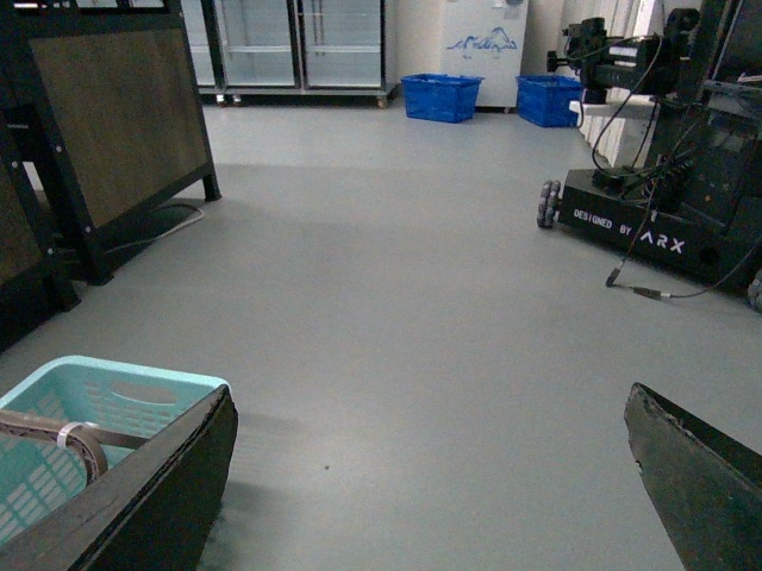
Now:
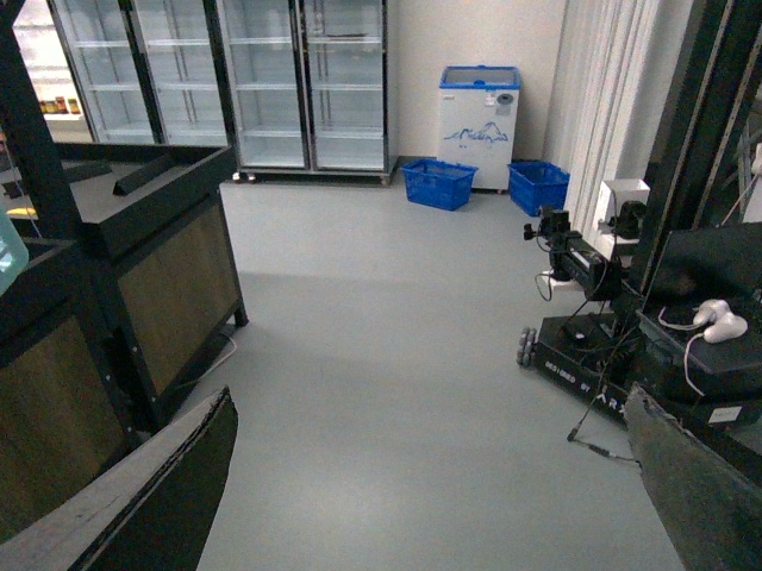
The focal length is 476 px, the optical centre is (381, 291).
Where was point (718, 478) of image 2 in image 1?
on the gripper
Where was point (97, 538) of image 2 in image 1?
on the gripper
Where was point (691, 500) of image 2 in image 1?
on the gripper
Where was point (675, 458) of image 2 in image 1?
on the gripper
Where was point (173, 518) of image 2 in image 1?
on the gripper
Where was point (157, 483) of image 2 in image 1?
on the gripper
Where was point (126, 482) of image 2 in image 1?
on the gripper
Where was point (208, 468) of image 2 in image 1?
on the gripper
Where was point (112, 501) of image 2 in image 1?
on the gripper
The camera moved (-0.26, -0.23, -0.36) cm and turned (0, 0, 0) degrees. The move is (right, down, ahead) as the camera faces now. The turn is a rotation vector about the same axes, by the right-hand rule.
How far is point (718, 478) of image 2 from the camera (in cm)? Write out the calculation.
In image 1: it moves with the camera, so can't triangulate
Depth by eye ≈ 7.4 cm
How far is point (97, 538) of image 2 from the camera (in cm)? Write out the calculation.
In image 1: it moves with the camera, so can't triangulate
Depth by eye ≈ 6.1 cm
